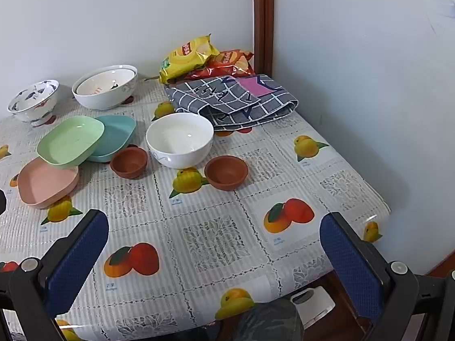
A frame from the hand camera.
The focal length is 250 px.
Does the white bowl at (179,140) span more than 7.1 centimeters in width? (yes/no)

Yes

Left or right: in which direction does the small brown dish at (129,162) need to move to be horizontally centred, with the camera kept still?

right

How do I get the white bowl at (179,140) to the location of the small brown dish at (129,162)? Answer in camera directions: left/right, up/down, forward/back. (in centimetres) No need to be exact.

9 to the left, 4 down, 3 back

